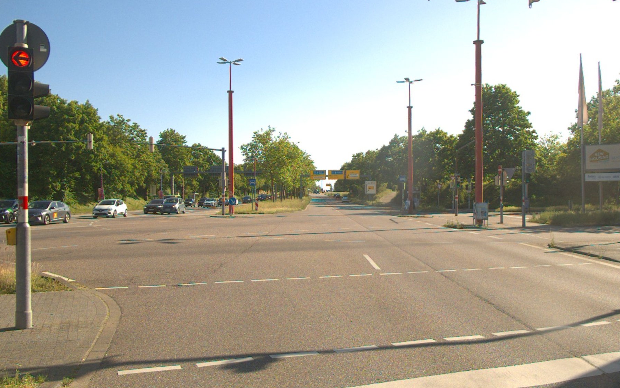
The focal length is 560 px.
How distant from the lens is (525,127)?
66140mm

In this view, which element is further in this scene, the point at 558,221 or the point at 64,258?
the point at 558,221

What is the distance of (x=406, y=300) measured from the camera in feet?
28.3

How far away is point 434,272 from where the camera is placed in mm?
11723

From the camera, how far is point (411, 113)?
55.0m

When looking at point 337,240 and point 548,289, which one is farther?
point 337,240

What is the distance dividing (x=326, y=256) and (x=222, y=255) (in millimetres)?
2818

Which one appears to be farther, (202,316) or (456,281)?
(456,281)

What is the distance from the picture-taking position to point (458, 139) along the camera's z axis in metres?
71.9

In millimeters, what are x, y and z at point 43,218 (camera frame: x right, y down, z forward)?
(-16288, 1407, 34142)

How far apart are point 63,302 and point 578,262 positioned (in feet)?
38.9

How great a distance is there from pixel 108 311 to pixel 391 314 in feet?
12.9

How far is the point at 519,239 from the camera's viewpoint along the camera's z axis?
67.1 feet

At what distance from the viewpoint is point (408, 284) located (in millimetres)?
10234

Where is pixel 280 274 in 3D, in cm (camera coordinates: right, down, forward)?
(-59, 157, 1139)

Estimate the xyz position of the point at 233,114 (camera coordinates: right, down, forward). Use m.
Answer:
(-6.63, -6.54, 48.08)

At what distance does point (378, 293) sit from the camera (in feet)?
30.2

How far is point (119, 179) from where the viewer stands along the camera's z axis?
250 feet

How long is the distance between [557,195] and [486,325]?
65.7 metres

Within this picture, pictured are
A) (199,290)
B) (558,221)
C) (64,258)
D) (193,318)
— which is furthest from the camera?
(558,221)

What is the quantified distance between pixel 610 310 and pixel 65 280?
897cm

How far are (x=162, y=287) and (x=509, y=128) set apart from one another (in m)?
59.9

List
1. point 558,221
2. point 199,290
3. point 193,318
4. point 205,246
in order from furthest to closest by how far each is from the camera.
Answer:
point 558,221 > point 205,246 > point 199,290 > point 193,318
